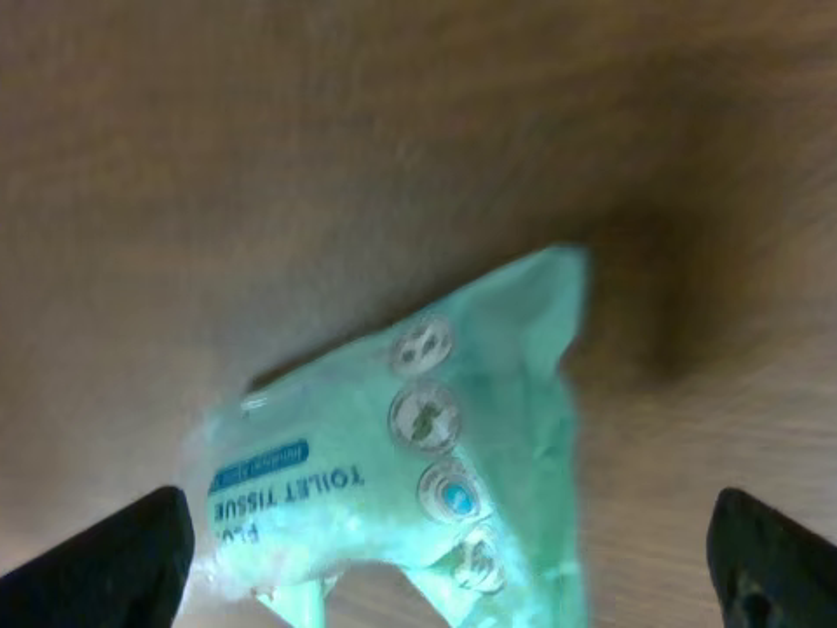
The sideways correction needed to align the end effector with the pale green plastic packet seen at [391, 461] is 0.010 m to the left.
